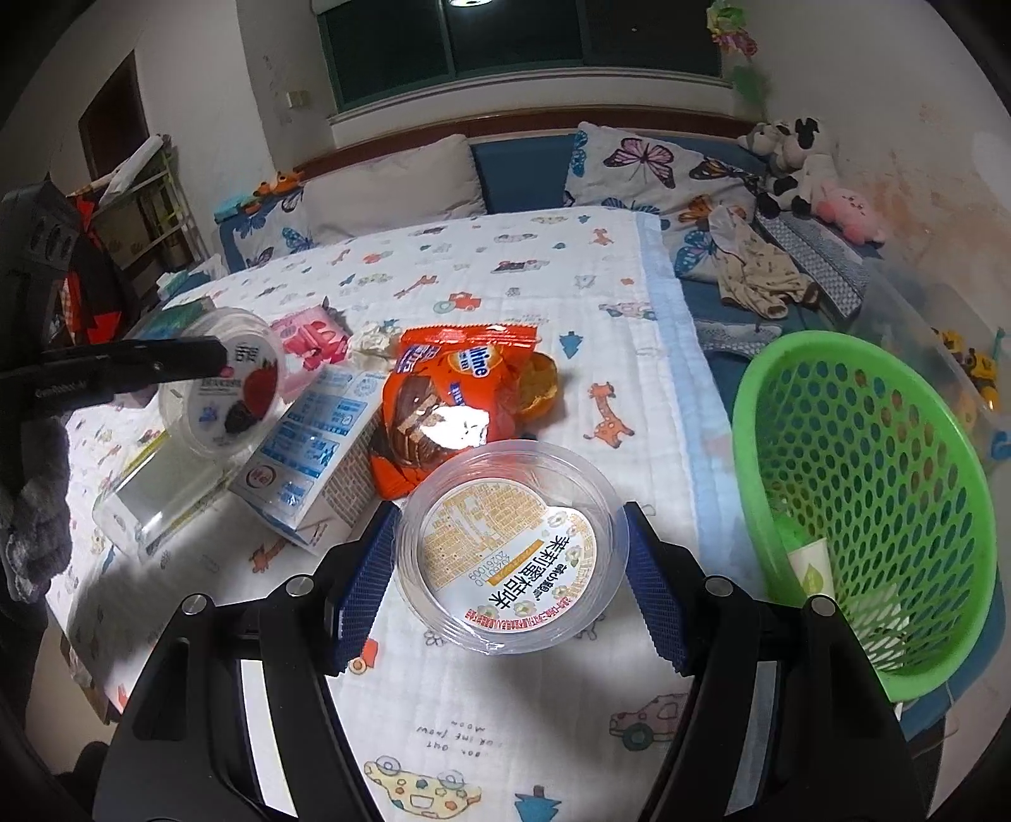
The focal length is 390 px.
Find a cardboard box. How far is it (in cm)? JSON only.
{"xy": [307, 478], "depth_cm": 17.4}
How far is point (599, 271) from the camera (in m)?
0.36
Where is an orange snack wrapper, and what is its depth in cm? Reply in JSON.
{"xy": [450, 395], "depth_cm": 19.2}
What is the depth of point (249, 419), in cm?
19.4
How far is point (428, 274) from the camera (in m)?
0.41
